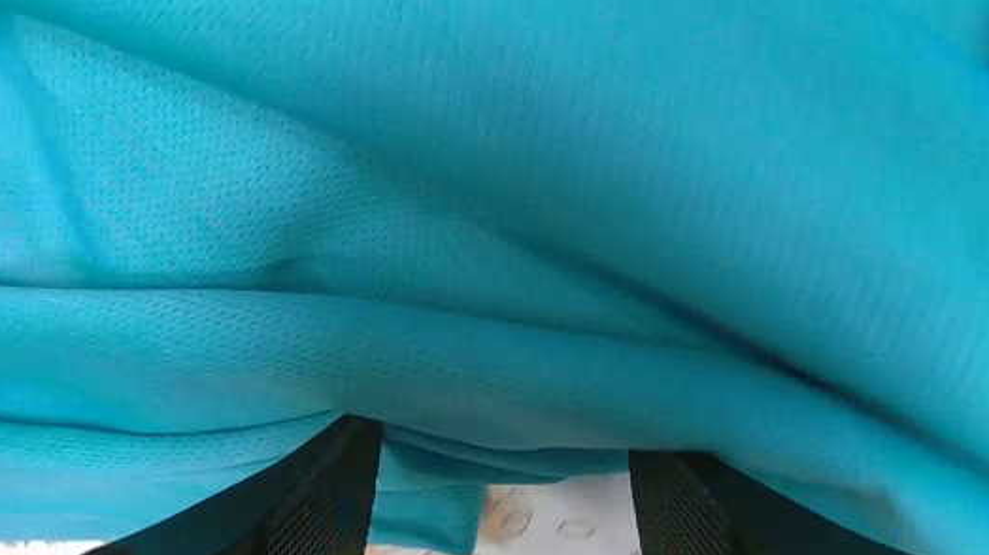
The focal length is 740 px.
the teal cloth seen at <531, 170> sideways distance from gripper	Right 5 millimetres
